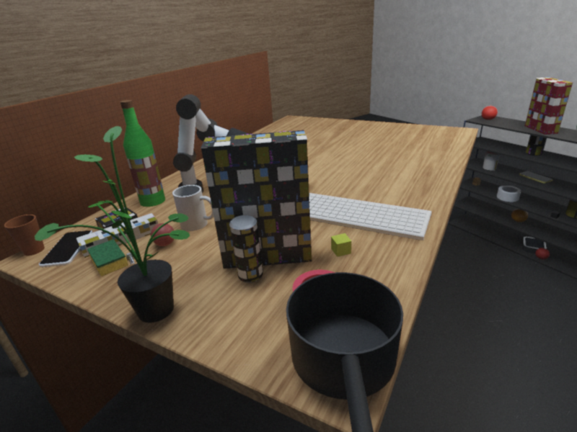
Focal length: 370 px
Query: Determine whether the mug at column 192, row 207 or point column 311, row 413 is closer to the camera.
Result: point column 311, row 413
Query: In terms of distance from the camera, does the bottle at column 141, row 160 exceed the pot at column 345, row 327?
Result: yes
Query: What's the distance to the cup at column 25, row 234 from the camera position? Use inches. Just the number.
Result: 34
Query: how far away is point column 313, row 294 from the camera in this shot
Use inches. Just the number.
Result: 25
